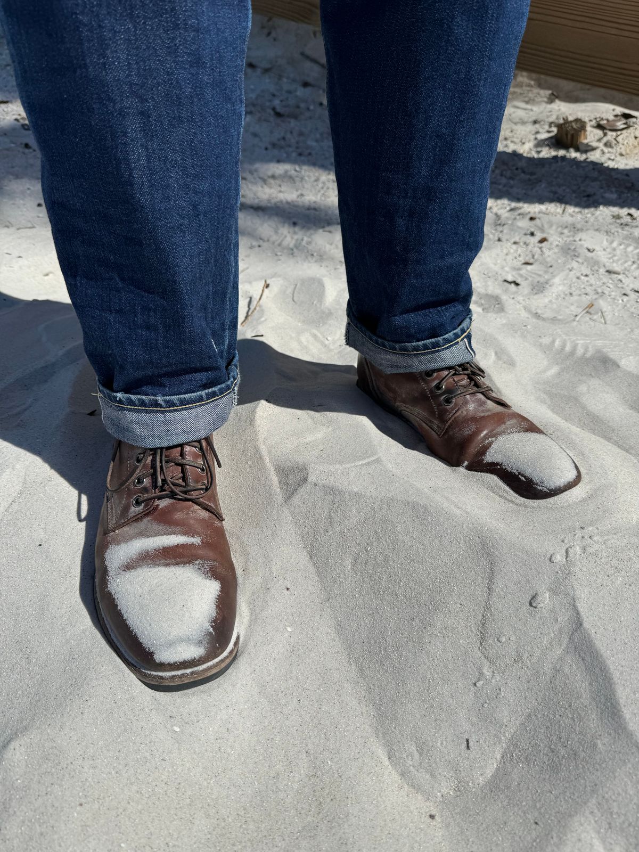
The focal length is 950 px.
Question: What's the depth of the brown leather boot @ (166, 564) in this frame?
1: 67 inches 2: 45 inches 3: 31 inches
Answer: 3

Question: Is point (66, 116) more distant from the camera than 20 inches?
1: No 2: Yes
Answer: 2

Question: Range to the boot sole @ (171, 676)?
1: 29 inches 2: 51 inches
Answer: 1

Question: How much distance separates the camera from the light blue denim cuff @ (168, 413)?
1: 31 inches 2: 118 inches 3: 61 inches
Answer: 1

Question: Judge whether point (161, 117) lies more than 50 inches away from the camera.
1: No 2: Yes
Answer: 1

